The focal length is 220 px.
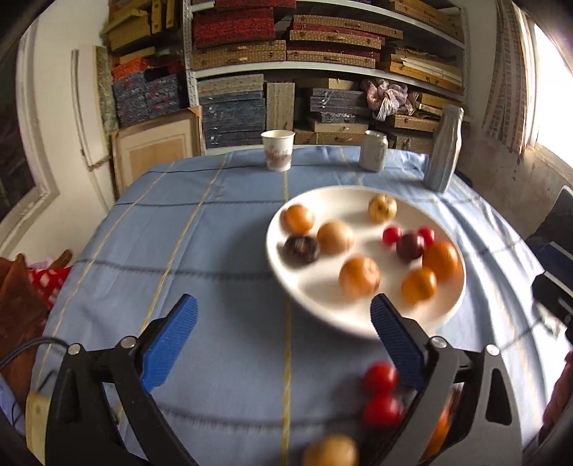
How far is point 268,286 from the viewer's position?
9.56 inches

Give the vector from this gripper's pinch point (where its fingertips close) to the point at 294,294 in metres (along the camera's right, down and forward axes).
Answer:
(0.010, 0.015, 0.057)

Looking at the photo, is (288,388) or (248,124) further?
(248,124)

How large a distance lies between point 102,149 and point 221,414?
1.59 m

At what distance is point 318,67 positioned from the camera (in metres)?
0.97

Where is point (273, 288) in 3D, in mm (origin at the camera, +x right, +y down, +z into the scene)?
(-11, 58, 240)

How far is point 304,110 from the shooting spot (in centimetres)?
124.4

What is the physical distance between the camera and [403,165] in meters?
0.53

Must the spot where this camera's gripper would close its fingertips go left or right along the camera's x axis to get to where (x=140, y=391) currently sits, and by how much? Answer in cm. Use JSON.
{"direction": "left", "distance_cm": 4.2}

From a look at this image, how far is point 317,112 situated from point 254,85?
406 millimetres

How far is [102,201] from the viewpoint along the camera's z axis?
1.07 metres

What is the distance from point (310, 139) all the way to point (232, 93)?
1.822 feet

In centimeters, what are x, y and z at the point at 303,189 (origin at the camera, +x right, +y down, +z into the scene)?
(3.9, -8.9, 41.2)

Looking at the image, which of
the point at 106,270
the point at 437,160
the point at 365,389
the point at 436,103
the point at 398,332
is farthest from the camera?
the point at 436,103

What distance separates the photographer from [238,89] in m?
1.05

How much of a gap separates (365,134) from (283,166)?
0.672 ft

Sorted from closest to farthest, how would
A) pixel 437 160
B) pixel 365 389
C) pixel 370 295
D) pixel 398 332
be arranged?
1. pixel 398 332
2. pixel 365 389
3. pixel 370 295
4. pixel 437 160

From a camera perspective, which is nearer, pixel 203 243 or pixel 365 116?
pixel 203 243

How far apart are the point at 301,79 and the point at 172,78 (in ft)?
2.68

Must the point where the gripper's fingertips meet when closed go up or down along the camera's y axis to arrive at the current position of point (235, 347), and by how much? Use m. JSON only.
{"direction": "down", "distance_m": 0.070}

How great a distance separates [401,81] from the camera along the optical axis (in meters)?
1.00

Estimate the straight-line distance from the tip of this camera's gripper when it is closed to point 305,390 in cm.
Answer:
10.1

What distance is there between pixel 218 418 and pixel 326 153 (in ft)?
1.94

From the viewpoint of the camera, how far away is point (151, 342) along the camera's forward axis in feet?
0.22

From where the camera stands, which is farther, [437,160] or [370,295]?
[437,160]

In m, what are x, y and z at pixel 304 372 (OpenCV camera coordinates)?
(0.018, 0.120, 0.167)

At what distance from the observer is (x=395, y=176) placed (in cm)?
46.9
